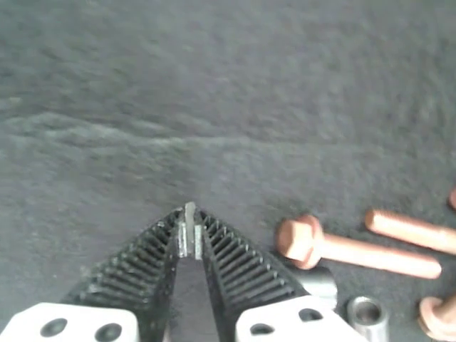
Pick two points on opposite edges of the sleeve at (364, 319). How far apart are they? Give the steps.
True size ≈ 1.6 cm
Endpoints: (348, 319), (388, 319)
Size in the image = 388 − 348 = 40 px
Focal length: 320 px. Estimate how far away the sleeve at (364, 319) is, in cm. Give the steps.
Depth = focal length × true size ÷ size in the image = 320 × 1.6 ÷ 40 = 12.8 cm
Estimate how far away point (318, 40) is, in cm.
9.0
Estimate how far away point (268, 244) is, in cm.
12.7
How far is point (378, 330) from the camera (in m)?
0.136
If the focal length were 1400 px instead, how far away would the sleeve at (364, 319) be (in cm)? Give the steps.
Depth = focal length × true size ÷ size in the image = 1400 × 1.6 ÷ 40 = 56.0 cm
